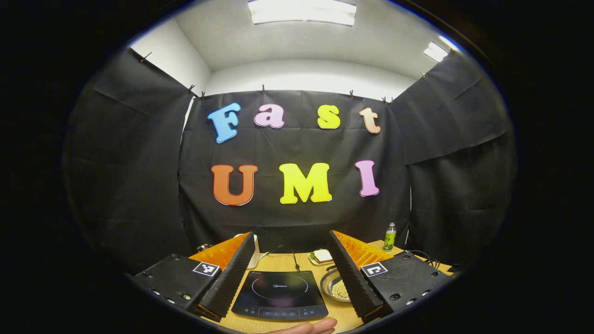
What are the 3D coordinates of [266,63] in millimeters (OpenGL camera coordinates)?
(-362, 1516, -1391)

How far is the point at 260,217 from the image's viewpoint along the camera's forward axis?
2.773 feet

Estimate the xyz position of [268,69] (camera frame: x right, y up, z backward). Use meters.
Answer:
(-0.314, 1.316, -1.345)

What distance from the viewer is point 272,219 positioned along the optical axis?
84.9 cm

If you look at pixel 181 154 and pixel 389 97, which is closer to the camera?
pixel 181 154

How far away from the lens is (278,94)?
108.3 cm

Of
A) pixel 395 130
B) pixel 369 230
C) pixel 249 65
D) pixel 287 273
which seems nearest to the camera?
pixel 287 273

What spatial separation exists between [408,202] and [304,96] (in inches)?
50.55

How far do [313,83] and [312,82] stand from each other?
0.023 m

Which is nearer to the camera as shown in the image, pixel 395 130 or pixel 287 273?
pixel 287 273

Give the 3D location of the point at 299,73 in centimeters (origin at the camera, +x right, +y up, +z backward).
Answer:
(4.5, 115.3, -127.0)

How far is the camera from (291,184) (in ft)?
3.059

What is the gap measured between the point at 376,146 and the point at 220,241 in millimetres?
1332

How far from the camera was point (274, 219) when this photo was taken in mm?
850

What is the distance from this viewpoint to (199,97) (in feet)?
3.338

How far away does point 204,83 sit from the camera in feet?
4.491

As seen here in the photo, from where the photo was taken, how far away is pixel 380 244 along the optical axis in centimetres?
69.4

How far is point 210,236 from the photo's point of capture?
2.555ft

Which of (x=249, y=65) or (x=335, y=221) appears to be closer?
(x=335, y=221)

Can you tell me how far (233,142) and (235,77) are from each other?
112.6 cm

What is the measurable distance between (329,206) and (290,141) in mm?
555

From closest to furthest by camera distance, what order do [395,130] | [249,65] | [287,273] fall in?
[287,273] < [395,130] < [249,65]

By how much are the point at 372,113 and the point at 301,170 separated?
0.825 m
